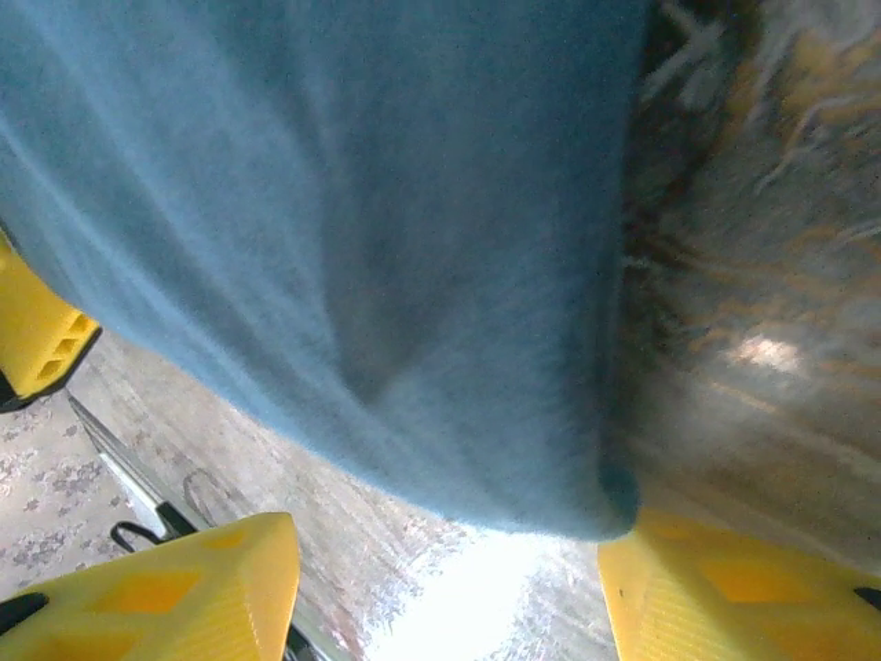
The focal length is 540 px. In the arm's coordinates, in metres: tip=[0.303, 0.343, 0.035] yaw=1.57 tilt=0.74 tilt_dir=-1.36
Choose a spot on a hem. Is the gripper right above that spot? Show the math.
Hem: pixel (485, 518)
Where the gripper would land: (470, 513)
Error right in the picture ≈ 0.002 m
Error up in the picture ≈ -0.001 m
Picture right, in the arm's axes = (cos(yaw), sin(yaw)) = (cos(1.57), sin(1.57)) = (0.001, 1.000)
Picture up, in the arm's axes = (-sin(yaw), cos(yaw)) = (-1.000, 0.001)
Move = error right × picture right + error up × picture up = 0.002 × (0.001, 1.000) + (-0.001) × (-1.000, 0.001) = (0.001, 0.002) m
Goal = tip + move = (0.303, 0.343) + (0.001, 0.002) = (0.304, 0.345) m
Distance to move = √(0.001² + 0.002²) = 0.002 m
Lined up (within 0.02 m)? 0.002 < 0.02, so yes
